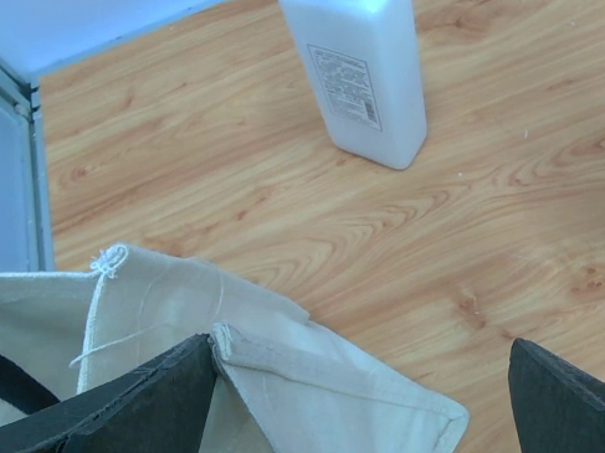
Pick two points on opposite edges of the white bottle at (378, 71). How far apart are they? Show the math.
Real size ≈ 7.8 cm
Edges: (309, 80), (419, 66)
Size in the image = √((419 - 309)² + (80 - 66)²) = 111 px
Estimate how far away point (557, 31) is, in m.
0.474
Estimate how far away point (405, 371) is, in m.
0.386
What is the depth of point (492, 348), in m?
0.381
